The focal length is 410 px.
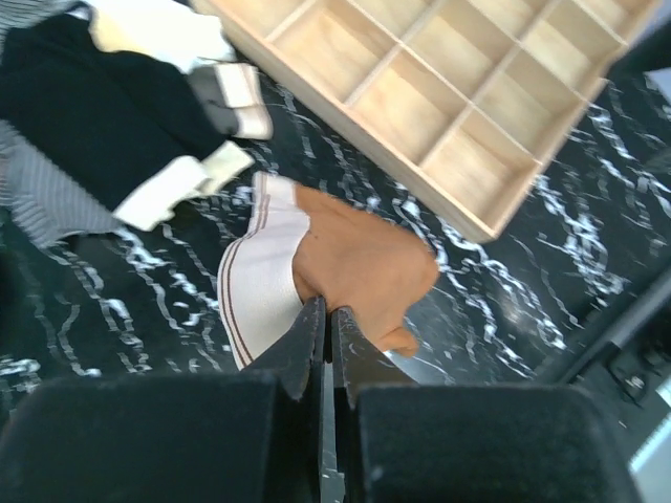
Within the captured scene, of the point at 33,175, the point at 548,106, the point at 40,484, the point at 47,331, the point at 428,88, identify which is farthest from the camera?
the point at 548,106

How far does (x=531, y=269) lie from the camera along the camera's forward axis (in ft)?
1.70

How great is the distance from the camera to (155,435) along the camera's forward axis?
0.102ft

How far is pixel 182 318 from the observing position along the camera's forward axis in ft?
1.45

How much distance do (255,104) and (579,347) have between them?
0.50 meters

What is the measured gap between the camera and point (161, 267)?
44.4cm

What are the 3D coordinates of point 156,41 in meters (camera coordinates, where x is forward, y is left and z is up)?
(0.437, 0.195, 0.231)

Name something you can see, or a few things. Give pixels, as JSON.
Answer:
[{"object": "underwear", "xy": [367, 263]}, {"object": "waistband", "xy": [263, 272]}]

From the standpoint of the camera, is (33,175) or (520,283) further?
(520,283)

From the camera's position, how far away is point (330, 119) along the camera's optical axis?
1.592 ft

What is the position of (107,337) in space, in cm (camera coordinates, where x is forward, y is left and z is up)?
(42.5, 24.1, -8.7)

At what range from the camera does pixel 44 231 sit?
402mm

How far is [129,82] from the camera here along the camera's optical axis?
0.42 meters

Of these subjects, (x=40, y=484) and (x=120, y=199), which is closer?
(x=40, y=484)

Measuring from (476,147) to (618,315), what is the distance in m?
0.29

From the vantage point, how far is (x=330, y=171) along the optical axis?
49.0 cm

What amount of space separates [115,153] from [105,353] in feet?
0.68

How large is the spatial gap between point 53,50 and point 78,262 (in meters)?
0.21
